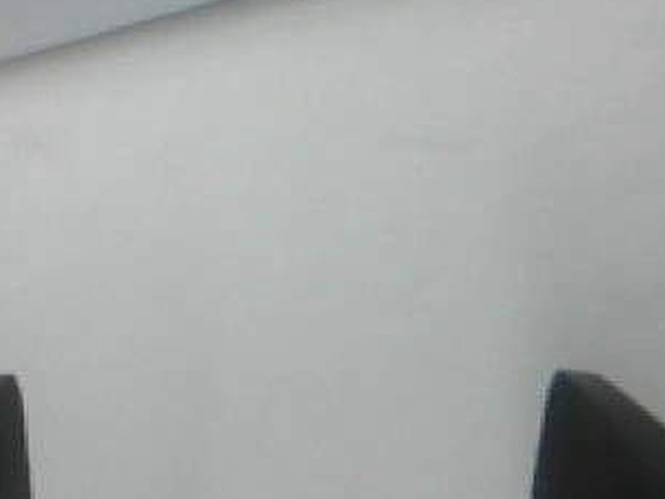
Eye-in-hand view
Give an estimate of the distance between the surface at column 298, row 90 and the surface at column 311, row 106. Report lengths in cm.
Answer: 0.7 cm.
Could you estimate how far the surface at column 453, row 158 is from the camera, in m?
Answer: 0.252 m.
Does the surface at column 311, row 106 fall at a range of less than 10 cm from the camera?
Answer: No.
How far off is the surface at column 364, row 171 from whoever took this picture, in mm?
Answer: 261 mm.
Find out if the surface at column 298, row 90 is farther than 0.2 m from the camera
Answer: Yes.
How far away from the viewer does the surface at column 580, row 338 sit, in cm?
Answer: 22.5 cm.
